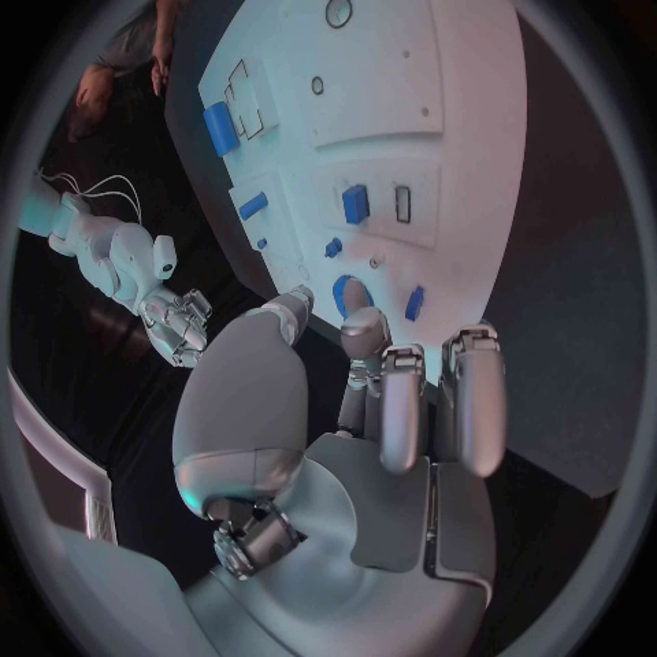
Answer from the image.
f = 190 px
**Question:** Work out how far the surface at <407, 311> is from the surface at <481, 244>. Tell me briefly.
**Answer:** About 7.9 centimeters apart.

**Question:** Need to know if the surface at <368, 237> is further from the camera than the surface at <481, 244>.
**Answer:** yes

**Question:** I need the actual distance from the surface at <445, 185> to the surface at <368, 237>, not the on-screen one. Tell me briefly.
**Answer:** 8.5 centimeters or so.

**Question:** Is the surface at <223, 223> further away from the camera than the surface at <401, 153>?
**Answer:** yes

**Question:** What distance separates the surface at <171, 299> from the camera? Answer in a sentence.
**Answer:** The camera is 24.0 centimeters from the surface at <171, 299>.

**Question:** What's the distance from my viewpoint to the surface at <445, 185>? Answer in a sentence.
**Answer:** The depth is 9.7 centimeters.

